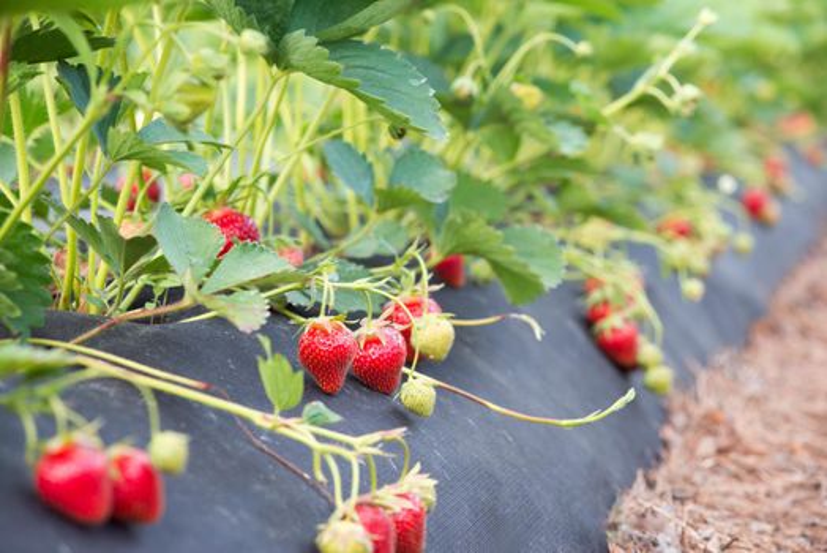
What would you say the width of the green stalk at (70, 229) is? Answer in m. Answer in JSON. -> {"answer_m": 0.004}
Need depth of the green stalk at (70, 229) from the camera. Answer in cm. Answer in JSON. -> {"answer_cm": 85.6}
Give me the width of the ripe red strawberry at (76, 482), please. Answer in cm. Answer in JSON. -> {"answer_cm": 3.4}
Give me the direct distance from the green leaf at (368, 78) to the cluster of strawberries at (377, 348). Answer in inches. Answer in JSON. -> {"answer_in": 5.2}
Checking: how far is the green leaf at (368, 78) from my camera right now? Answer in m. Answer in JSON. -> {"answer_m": 0.842}
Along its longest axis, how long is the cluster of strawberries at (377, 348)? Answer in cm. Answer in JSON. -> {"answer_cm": 7.6}
